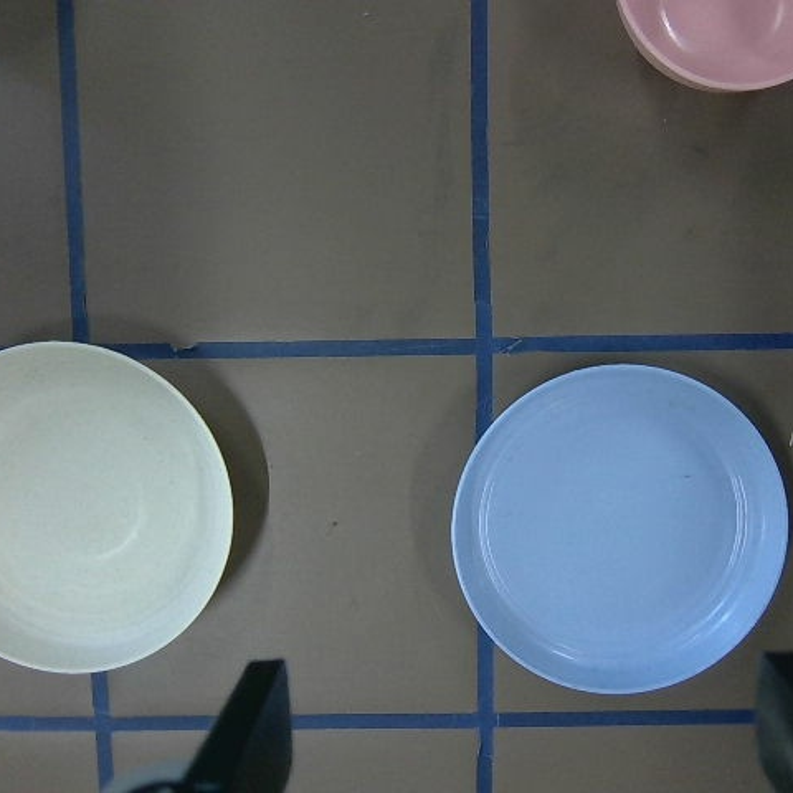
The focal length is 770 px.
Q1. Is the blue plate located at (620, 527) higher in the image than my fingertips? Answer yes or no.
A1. yes

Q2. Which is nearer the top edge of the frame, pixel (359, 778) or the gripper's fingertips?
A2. the gripper's fingertips

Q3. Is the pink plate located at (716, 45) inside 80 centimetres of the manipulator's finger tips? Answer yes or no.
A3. yes

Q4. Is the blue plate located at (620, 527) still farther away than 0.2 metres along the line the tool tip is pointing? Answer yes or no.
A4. yes

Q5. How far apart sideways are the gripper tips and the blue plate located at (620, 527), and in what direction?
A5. right: 8.6 centimetres

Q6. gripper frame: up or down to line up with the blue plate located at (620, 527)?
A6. down

